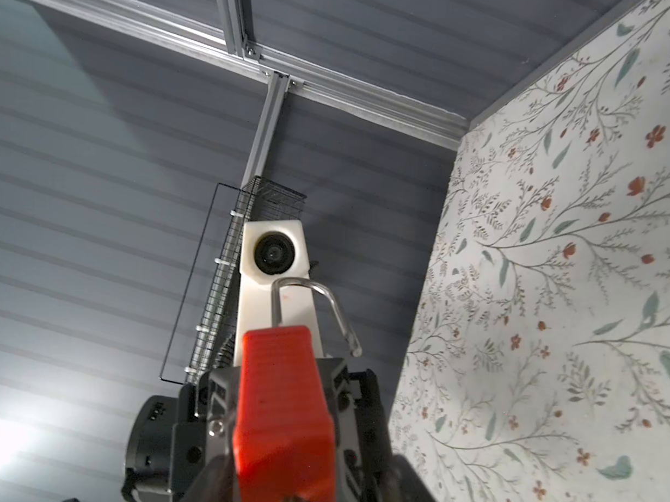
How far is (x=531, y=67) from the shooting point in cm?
57.9

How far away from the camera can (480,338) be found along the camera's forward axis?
477mm

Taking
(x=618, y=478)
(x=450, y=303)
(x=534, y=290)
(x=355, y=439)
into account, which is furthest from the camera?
(x=450, y=303)

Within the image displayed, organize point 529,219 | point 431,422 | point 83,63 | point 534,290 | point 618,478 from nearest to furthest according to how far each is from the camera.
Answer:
point 618,478 → point 534,290 → point 529,219 → point 431,422 → point 83,63

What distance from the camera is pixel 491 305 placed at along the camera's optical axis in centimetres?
47.9

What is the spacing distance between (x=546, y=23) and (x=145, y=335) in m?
0.779

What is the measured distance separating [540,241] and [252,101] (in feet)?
1.839

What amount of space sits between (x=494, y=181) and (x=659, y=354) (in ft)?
1.087

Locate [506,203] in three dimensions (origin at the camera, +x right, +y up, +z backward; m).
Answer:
(0.227, 0.059, -0.511)

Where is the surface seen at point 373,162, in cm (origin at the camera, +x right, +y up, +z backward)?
(7.5, 16.8, -76.2)

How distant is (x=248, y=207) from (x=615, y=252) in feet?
1.738

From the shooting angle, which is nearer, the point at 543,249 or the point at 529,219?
the point at 543,249

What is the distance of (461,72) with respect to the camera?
0.634 metres

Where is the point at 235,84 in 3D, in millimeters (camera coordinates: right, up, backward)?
(-198, 306, -721)

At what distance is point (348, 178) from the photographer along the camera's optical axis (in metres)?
0.751

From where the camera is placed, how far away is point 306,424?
76 mm

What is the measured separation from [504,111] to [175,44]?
1.965 feet

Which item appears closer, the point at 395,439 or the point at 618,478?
the point at 618,478

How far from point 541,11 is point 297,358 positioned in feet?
1.835

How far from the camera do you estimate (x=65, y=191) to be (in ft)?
2.159

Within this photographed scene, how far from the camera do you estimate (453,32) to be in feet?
1.828

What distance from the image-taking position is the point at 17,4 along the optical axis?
66.3cm

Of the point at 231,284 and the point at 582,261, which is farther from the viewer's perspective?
the point at 231,284
